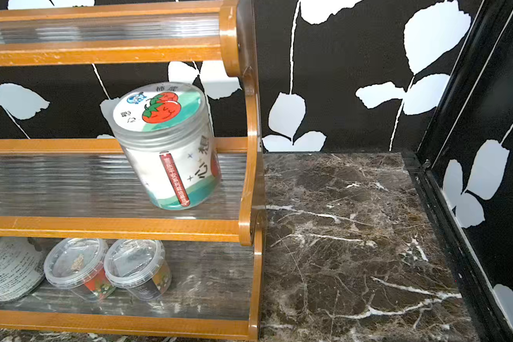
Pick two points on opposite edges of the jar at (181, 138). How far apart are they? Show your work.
Actual span ≈ 7.9 cm
Edges: (132, 166), (211, 122)
Apparent span = √((211 − 132)² + (166 − 122)²) = 90 px
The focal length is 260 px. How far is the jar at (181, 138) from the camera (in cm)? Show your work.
Depth = focal length × actual span / apparent span = 260 × 7.9 / 90 = 22.8 cm
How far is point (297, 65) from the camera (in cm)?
47.3
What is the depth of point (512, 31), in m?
0.373
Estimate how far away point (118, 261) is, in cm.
32.3
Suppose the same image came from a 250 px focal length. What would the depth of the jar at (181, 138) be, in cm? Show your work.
Depth = focal length × actual span / apparent span = 250 × 7.9 / 90 = 21.9 cm
